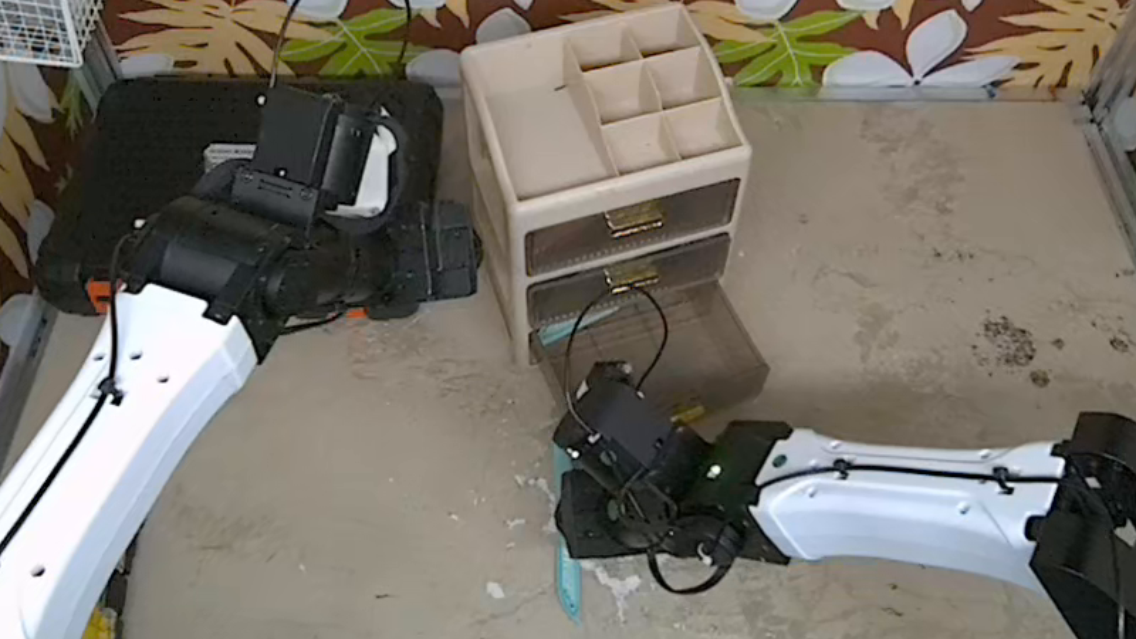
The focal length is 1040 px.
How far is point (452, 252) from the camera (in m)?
0.698
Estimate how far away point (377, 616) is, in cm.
86.8
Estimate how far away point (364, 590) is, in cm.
87.9
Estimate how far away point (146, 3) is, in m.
1.167
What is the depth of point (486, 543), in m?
0.905
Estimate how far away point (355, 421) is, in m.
1.000
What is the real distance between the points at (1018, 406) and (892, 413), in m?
0.120
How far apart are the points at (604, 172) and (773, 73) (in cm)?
48.6
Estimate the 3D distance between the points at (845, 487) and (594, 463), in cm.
18.2
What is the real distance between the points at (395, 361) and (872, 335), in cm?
47.1
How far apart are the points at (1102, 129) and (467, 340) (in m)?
0.819
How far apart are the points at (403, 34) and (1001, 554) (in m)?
0.898
